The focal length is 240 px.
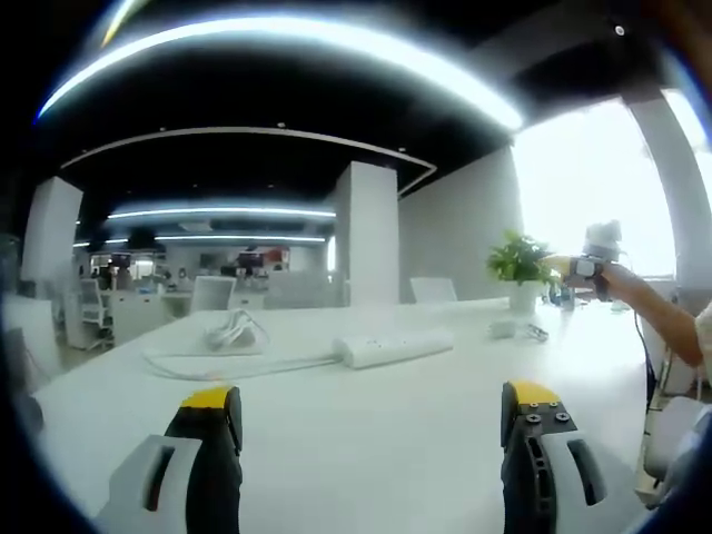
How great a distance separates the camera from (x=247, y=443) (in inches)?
4.96

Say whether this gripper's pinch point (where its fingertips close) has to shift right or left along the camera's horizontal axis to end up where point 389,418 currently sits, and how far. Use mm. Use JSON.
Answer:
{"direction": "right", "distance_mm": 23}

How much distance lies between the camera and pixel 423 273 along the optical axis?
3926 millimetres

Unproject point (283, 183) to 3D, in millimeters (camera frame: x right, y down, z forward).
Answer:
(-1446, -1682, 3663)

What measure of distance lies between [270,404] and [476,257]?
307.3 cm

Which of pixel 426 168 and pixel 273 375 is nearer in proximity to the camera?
pixel 273 375

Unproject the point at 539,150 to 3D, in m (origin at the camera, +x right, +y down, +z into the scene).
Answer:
(1.926, -1.442, 1.797)

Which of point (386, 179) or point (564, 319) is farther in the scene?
point (386, 179)

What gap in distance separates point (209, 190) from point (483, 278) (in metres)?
4.752

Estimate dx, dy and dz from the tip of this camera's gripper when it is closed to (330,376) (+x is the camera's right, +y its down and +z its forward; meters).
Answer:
(-0.042, 0.072, 0.155)

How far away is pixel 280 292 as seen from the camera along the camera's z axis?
1.263m

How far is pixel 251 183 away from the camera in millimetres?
3490

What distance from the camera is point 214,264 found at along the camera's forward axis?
4.323 m

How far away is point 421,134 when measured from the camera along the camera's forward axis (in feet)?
8.111

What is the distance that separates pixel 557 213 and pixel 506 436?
2639 millimetres

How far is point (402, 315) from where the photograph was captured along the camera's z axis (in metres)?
0.874

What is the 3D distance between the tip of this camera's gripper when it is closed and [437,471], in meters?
0.086

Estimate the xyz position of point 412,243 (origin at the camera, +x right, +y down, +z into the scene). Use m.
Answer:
(0.839, -0.675, 4.230)

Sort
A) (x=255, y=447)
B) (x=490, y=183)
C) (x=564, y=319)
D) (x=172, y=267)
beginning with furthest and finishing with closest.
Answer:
1. (x=172, y=267)
2. (x=490, y=183)
3. (x=564, y=319)
4. (x=255, y=447)

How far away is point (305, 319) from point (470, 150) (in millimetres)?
3174

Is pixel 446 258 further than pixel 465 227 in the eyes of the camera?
Yes

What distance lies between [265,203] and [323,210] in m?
1.286

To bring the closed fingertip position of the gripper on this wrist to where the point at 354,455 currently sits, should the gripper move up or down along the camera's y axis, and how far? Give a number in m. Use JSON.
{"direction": "down", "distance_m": 0.070}

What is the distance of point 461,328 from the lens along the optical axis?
572 mm

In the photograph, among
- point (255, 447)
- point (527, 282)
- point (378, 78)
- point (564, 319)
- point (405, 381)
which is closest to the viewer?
point (255, 447)

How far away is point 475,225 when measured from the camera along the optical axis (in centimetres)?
281.6

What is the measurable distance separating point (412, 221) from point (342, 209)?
1.474 meters
